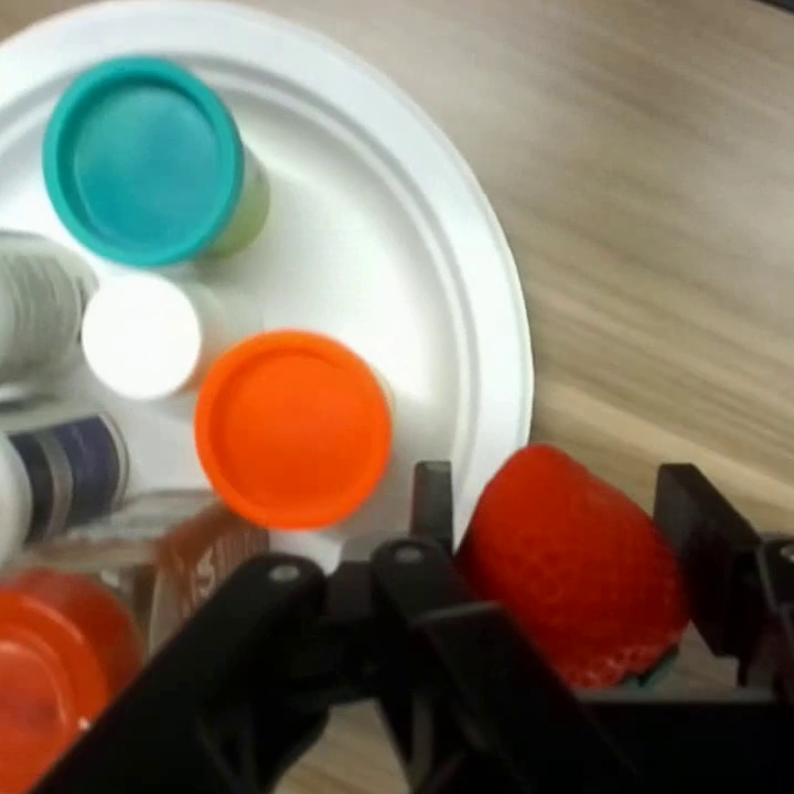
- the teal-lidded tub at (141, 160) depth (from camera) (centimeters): 20.5
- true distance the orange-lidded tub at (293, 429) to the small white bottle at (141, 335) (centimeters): 4.5
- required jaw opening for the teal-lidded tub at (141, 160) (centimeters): 5.1
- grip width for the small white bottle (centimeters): 3.5
